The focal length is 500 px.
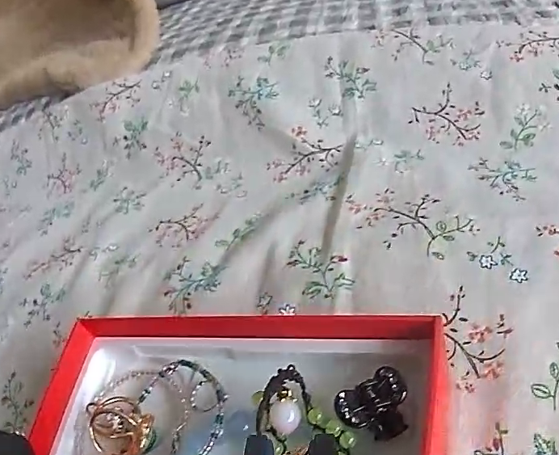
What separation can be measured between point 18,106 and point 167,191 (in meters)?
0.352

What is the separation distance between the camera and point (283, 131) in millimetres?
400

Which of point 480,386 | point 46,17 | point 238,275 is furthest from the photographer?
point 46,17

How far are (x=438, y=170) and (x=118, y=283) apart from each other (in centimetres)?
23.1

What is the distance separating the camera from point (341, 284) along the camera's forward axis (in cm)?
26.3

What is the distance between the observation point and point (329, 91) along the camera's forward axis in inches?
15.73

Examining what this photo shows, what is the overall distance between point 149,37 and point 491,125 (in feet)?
1.165

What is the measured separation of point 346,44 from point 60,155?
1.059ft

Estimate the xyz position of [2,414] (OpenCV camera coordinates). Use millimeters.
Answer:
(-190, 118, 280)

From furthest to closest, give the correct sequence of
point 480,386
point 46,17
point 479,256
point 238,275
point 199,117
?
point 46,17 → point 199,117 → point 238,275 → point 479,256 → point 480,386

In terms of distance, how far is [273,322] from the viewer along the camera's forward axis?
0.645ft

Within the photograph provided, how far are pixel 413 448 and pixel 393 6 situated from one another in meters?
0.432

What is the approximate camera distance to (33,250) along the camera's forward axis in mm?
404

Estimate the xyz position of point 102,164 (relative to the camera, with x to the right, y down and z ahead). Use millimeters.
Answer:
(-179, -69, 485)

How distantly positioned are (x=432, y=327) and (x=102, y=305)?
9.04 inches

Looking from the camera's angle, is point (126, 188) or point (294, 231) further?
point (126, 188)

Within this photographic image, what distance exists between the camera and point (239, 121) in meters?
0.423

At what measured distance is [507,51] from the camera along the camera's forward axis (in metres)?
0.353

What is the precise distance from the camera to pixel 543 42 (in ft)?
1.131

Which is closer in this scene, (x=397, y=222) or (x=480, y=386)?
(x=480, y=386)

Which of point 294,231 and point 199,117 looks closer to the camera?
point 294,231

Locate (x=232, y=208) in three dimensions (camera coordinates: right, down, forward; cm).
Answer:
(-3.5, -1.5, 36.7)

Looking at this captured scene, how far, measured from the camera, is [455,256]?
0.832ft
